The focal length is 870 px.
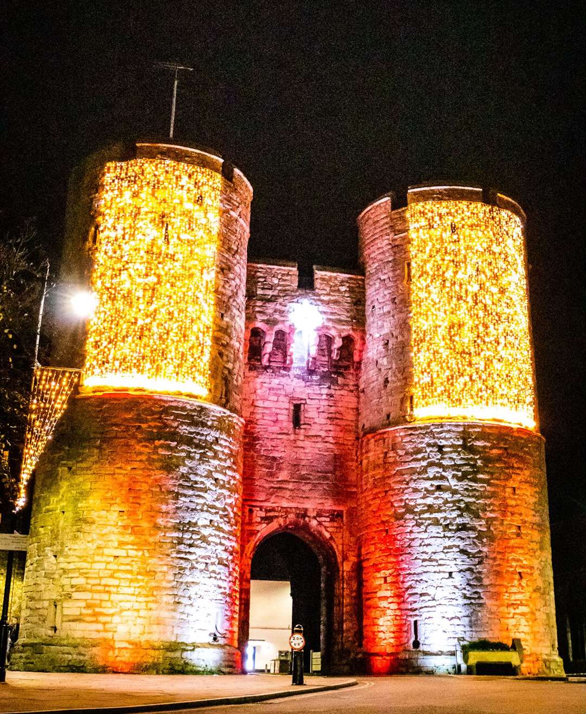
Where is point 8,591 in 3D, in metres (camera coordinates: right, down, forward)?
(-5.69, 4.70, 17.44)

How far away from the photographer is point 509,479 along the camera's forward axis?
18453 mm

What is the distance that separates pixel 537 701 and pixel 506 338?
1108 centimetres

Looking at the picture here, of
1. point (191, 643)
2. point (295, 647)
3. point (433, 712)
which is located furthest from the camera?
point (191, 643)

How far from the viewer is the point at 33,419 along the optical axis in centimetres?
1719

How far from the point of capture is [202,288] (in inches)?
723

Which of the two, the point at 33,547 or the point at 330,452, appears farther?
the point at 330,452

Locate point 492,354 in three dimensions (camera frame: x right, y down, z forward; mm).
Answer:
(4413, -48, 19250)

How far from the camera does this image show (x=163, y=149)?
61.7 ft

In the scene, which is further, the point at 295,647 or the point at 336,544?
the point at 336,544

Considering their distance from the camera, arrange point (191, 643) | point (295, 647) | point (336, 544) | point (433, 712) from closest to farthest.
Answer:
point (433, 712), point (295, 647), point (191, 643), point (336, 544)

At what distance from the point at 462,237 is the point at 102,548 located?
34.1 feet

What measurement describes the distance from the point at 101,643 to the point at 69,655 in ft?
1.90

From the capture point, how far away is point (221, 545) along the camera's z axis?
685 inches

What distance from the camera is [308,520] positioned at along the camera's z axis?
65.8 feet

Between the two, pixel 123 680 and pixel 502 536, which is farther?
pixel 502 536

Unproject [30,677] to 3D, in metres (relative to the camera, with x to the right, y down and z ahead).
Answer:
(-3.87, 4.73, 12.85)

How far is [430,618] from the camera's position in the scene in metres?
17.6

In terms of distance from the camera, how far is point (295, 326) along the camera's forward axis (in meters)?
20.9

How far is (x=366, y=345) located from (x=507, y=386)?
3568 millimetres

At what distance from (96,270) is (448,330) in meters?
7.74

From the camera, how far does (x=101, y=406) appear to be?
17.0 metres

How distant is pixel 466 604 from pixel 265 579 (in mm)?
7529
